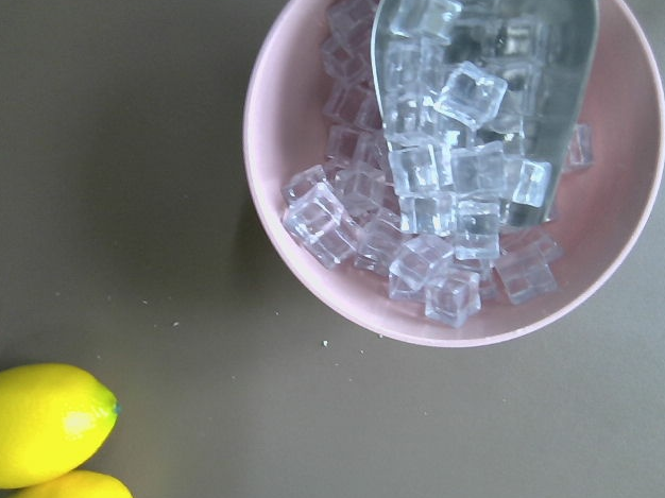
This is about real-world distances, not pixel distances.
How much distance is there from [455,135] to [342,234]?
0.253 feet

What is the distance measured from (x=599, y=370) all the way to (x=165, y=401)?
0.300m

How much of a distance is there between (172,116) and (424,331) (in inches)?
8.21

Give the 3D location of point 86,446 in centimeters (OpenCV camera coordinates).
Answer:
(-14.1, 11.4, 28.3)

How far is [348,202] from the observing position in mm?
272

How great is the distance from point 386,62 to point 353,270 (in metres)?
0.117

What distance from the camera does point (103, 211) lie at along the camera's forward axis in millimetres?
318

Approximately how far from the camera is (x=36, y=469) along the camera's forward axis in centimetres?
26.8

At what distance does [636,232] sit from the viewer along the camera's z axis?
23.7 centimetres

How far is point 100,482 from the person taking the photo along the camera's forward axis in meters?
0.297

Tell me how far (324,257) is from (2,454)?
20.1 centimetres

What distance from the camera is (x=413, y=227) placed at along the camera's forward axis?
247 millimetres

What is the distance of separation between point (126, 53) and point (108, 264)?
0.136 meters

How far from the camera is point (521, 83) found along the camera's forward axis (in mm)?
238

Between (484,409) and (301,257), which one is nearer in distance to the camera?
(301,257)

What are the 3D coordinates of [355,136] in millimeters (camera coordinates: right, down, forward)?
(14, -67, 291)

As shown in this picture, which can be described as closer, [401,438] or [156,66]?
[156,66]

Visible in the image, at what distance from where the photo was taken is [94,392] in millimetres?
291

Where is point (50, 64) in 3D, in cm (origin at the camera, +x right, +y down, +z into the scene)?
(-17.9, -11.8, 31.1)

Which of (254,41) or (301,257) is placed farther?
(254,41)

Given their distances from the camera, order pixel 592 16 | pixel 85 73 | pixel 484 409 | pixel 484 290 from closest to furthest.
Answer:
pixel 592 16 < pixel 484 290 < pixel 85 73 < pixel 484 409

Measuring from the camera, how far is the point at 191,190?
320 mm

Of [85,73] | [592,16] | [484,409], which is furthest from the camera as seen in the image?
[484,409]
